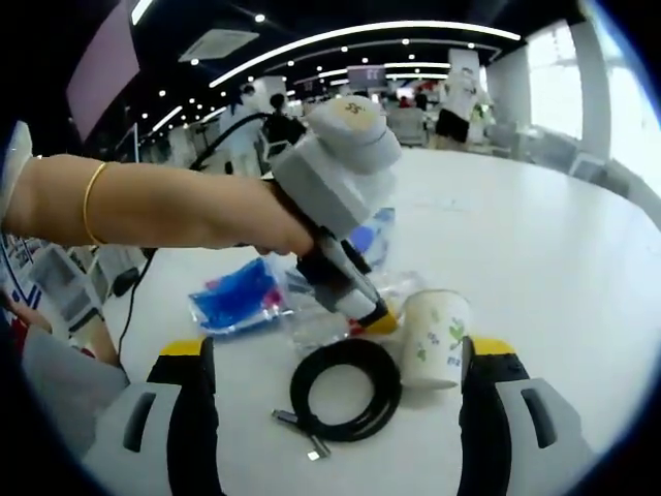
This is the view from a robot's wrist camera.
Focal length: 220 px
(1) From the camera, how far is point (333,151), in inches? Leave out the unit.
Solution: 4.4
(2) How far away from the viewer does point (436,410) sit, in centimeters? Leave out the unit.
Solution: 13.8
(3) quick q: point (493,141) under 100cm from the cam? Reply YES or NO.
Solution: NO
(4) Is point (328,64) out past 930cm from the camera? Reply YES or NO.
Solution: NO
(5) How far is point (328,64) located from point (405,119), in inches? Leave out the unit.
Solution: 128.3
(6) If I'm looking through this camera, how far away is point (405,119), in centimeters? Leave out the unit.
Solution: 249.7
